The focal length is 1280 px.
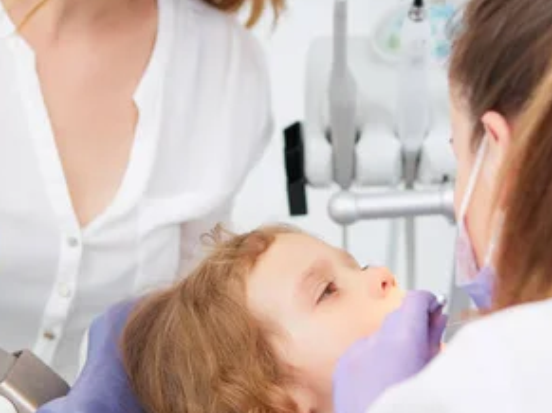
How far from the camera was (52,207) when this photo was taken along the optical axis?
1.62m

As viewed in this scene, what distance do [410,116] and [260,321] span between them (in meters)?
0.56

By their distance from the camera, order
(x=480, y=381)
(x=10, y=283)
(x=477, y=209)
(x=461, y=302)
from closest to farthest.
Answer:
(x=480, y=381) → (x=477, y=209) → (x=461, y=302) → (x=10, y=283)

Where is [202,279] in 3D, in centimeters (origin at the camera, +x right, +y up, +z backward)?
(-9, -8, -149)

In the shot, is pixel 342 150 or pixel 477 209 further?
pixel 342 150

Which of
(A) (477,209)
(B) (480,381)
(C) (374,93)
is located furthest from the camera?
(C) (374,93)

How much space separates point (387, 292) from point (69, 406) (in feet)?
1.39

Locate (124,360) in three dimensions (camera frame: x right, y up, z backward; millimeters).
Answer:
(-170, -173, -1447)

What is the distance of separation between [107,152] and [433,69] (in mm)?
510

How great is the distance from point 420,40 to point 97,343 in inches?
28.0

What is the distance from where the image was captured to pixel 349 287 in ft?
4.78

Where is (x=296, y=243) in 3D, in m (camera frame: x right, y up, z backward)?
(0.02, -0.04, -1.49)

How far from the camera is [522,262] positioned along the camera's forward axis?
1.02m

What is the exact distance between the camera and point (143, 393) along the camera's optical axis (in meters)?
1.42

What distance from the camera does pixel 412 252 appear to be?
2.27 m

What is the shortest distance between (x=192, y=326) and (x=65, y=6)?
505 millimetres

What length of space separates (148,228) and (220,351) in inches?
12.7

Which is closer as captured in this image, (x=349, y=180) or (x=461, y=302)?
(x=461, y=302)

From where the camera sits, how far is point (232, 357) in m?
1.40

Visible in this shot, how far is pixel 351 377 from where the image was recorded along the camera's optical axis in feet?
4.08

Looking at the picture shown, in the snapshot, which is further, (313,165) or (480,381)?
(313,165)

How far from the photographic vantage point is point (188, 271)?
1.60m

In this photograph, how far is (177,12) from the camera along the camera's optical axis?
71.0 inches
